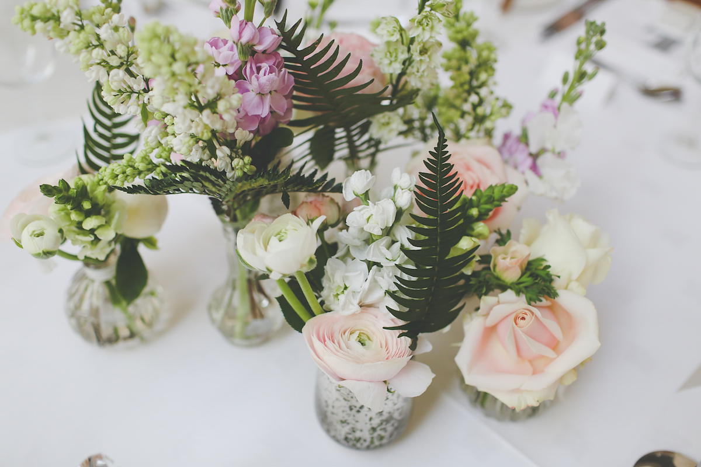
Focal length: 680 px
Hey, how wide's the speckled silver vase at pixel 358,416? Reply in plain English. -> Approximately 6.9 cm.
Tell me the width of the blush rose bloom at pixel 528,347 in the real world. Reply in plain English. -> About 10.0 cm across.
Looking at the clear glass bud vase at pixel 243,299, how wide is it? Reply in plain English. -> That'd be about 5.6 cm.
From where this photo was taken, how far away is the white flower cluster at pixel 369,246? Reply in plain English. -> Estimated at 42.6 cm.
